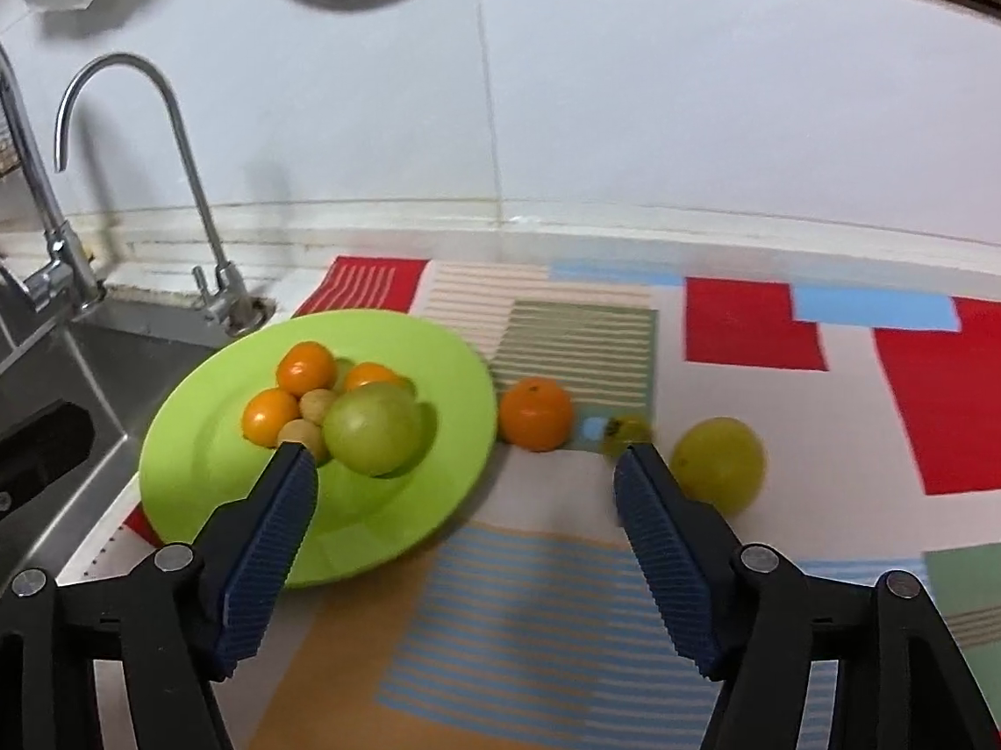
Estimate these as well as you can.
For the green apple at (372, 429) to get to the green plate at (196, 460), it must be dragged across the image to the left.
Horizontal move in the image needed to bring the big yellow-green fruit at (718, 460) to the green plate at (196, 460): left.
